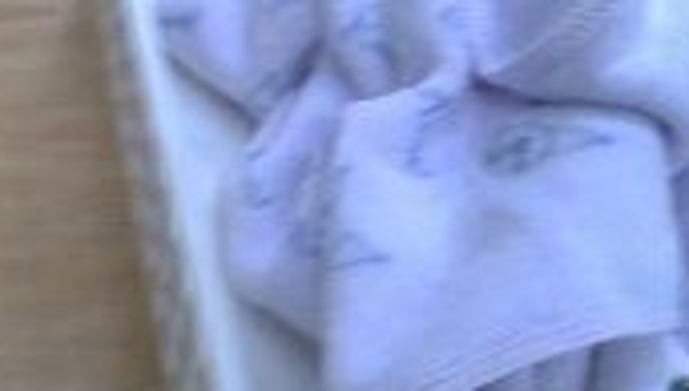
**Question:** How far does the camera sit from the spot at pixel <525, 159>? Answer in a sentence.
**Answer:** The distance between the lens and the spot at pixel <525, 159> is 0.207 m.

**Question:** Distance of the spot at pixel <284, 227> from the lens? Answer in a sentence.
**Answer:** The distance between the camera and the spot at pixel <284, 227> comes out to 0.227 m.

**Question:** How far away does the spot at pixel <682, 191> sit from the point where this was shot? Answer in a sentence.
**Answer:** The distance from the camera to the spot at pixel <682, 191> is 0.229 m.

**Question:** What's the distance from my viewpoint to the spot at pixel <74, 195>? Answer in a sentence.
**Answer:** The spot at pixel <74, 195> appears at a camera distance of 0.248 m.

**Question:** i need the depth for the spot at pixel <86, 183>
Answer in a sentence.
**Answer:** In this image, the depth of the spot at pixel <86, 183> is roughly 0.251 m.

